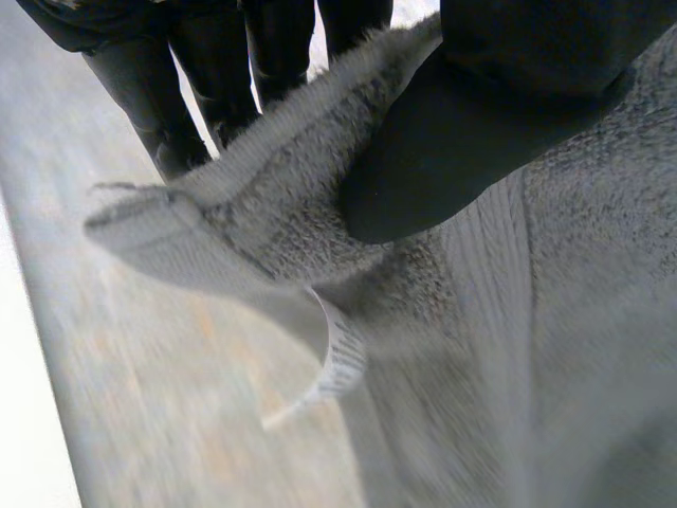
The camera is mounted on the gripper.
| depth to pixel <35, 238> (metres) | 0.652 |
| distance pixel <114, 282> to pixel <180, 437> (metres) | 0.251 |
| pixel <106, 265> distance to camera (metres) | 0.633 |
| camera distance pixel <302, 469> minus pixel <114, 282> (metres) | -0.095 |
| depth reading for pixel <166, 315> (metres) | 0.602 |
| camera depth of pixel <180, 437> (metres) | 0.546 |
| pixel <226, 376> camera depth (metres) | 0.570 |
